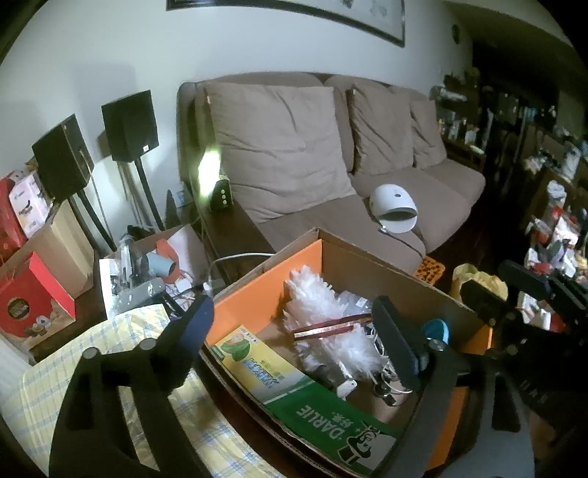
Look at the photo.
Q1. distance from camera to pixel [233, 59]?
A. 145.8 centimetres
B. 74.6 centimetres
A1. B

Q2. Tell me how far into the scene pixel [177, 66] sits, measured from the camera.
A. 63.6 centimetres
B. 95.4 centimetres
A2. A

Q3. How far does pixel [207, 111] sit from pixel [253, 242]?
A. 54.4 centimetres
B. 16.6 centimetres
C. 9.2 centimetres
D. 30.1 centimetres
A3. A

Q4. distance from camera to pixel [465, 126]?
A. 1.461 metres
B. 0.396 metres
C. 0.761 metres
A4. A

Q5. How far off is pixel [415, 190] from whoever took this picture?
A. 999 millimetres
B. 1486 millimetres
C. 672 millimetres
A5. A

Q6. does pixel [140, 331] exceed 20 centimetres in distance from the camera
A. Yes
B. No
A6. A

